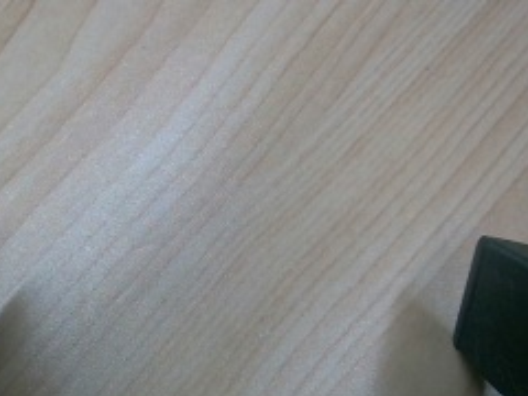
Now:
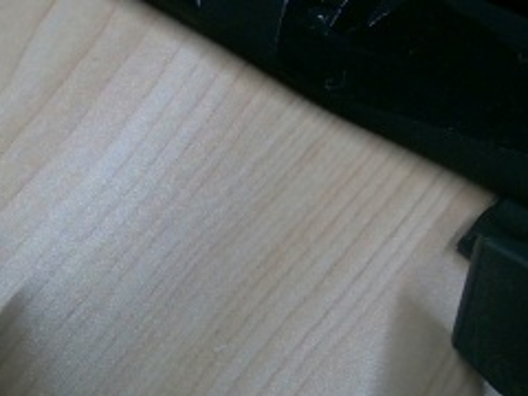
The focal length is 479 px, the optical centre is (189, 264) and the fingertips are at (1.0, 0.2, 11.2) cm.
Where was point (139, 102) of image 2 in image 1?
[187, 91]
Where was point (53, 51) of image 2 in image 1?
[103, 38]
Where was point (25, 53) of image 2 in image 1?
[75, 39]
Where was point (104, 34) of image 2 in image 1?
[153, 23]
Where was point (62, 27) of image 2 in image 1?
[112, 15]
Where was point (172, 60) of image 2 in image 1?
[220, 51]
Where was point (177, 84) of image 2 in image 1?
[224, 75]
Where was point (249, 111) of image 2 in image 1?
[296, 103]
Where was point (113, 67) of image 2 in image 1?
[162, 55]
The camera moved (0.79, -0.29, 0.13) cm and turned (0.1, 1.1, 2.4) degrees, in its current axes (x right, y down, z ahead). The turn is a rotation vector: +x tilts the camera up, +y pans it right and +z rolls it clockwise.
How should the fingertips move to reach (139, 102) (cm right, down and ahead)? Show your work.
Match in image 1: (187, 91)
Lens distortion: small
Without the rotation = (187, 91) rotated by (-0.1, -1.1, -2.4) degrees = (171, 92)
Shift in x = 171 - 139 = 32 px
Pixels from centre = 171 - 189 = -18 px
Depth = (focal length · move right - pixels from centre · move ahead) / shift = (479 · 0.79 - (-18) · 0.13) / 32 = (378.41 - (-2.34)) / 32 = 380.75 / 32 = 11.9 cm
Right of the camera = (x - centre x) · depth / focal length = (139 - 189) · 11.9 / 479 = -1.2 cm
Down from the camera = (y - centre y) · depth / focal length = (102 - 264) · 11.9 / 479 = -4.0 cm
Offset = (right, down, depth) - fingertips = (-1.2, -4.0, 11.9) - (1.0, 0.2, 11.2) = (-2.2, -4.2, 0.7) cm
Between the fingers? no
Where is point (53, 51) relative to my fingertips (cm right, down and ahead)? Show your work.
Match in image 1: (103, 38)
Lens distortion: small
Without the rotation = (103, 38) rotated by (-0.1, -1.1, -2.4) degrees = (84, 42)
Shift in x = 84 - 53 = 31 px
Pixels from centre = 84 - 189 = -105 px
Depth = (focal length · move right - pixels from centre · move ahead) / shift = (479 · 0.79 - (-105) · 0.13) / 31 = (378.41 - (-13.65)) / 31 = 392.06 / 31 = 12.6 cm
Right of the camera = (x - centre x) · depth / focal length = (53 - 189) · 12.6 / 479 = -3.6 cm
Down from the camera = (y - centre y) · depth / focal length = (51 - 264) · 12.6 / 479 = -5.6 cm
Offset = (right, down, depth) - fingertips = (-3.6, -5.6, 12.6) - (1.0, 0.2, 11.2) = (-4.6, -5.8, 1.4) cm
Between the fingers? no
